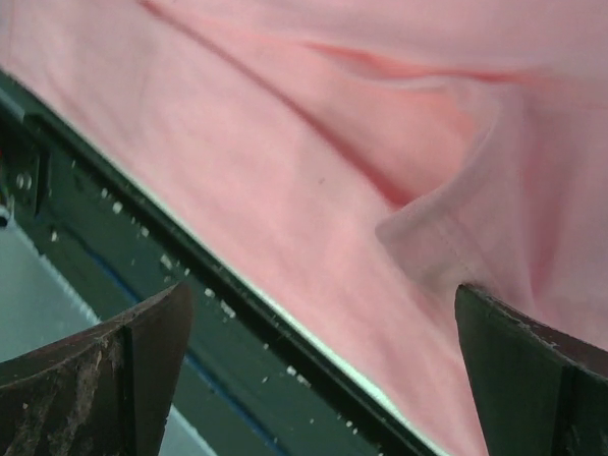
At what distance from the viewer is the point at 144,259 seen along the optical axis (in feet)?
1.099

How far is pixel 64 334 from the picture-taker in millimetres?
439

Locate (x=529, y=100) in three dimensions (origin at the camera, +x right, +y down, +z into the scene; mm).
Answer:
(84, -48, 159)

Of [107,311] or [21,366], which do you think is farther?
[107,311]

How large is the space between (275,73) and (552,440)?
0.654 feet

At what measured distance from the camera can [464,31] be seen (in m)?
0.167

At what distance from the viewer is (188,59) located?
26.2 centimetres

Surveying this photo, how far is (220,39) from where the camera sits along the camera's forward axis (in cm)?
24.6

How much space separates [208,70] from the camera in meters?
0.254

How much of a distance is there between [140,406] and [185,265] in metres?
0.204

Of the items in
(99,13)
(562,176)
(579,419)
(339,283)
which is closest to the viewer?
(579,419)

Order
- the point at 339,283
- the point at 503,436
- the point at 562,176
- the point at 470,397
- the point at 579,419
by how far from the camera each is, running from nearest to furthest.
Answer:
the point at 579,419
the point at 503,436
the point at 562,176
the point at 470,397
the point at 339,283

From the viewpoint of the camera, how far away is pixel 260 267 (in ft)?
0.868

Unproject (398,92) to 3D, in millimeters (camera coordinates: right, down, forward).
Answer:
(41, -59, 189)

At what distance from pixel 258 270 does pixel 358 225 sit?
0.261ft

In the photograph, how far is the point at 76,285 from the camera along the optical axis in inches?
15.69

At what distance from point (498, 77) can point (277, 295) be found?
165 mm

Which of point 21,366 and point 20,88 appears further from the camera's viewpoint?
point 20,88

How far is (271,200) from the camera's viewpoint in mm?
246

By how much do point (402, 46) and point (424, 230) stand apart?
7.8 cm

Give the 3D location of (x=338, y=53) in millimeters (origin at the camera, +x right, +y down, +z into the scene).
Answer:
(16, -80, 202)

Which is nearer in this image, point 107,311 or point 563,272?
point 563,272

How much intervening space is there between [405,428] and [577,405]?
17.2cm
